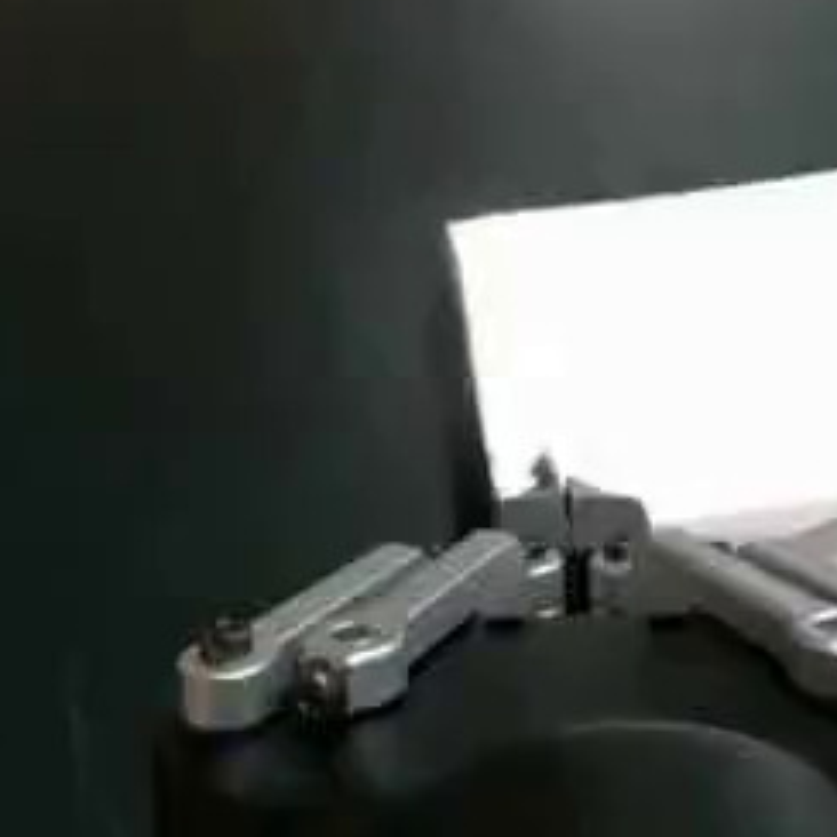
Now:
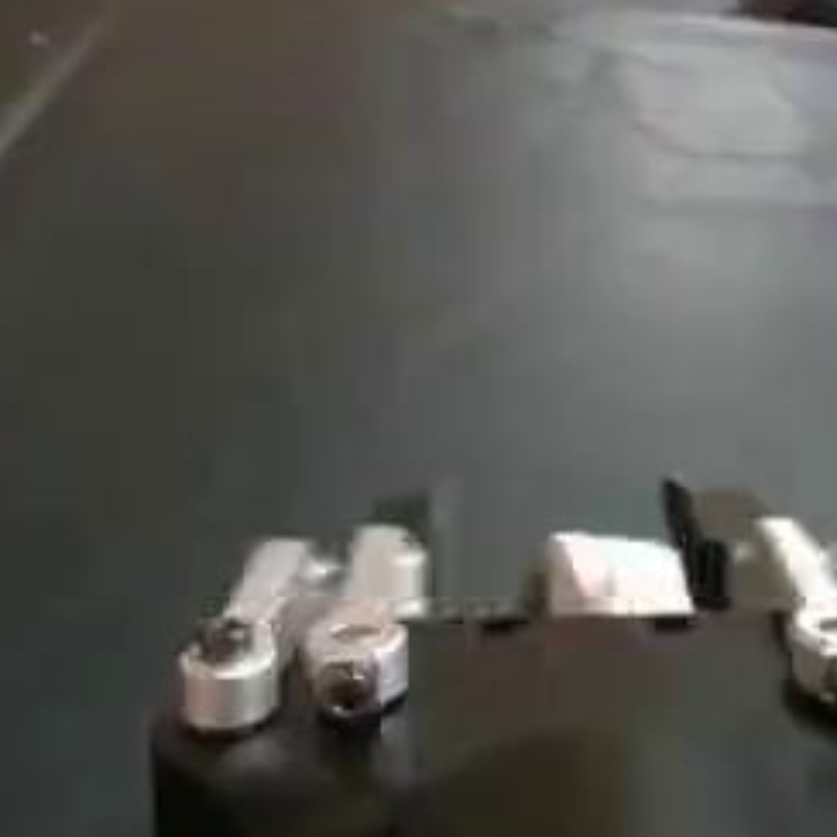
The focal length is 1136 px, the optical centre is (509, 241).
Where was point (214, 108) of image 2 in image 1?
out of view
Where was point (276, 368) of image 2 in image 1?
[208, 109]
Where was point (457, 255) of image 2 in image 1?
out of view
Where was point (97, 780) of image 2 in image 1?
[138, 385]
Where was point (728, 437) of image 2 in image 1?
[573, 76]
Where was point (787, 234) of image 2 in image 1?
out of view
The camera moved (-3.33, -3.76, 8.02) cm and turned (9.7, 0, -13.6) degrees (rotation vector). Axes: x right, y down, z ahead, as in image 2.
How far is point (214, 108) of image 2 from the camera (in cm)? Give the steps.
Match in image 1: out of view, so can't triangulate
Depth by eye ≈ 43.4 cm
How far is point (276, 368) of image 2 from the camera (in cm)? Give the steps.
Match in image 1: (208, 109)
Lens distortion: small
With the camera's turn undone = (208, 109) rotated by (-9.7, 0, 13.6) degrees = (228, 234)
Parallax in y = 234 − 368 = -134 px
Pixels from centre = 234 − 241 = -7 px
Depth = (focal length × move down − pixels from centre × move ahead) ÷ parallax = (1136 × (-3.76) − (-7) × 8.02) ÷ (-134) = (-4271.36 − (-56.14)) ÷ (-134) = -4215.22 ÷ (-134) = 31.5 cm
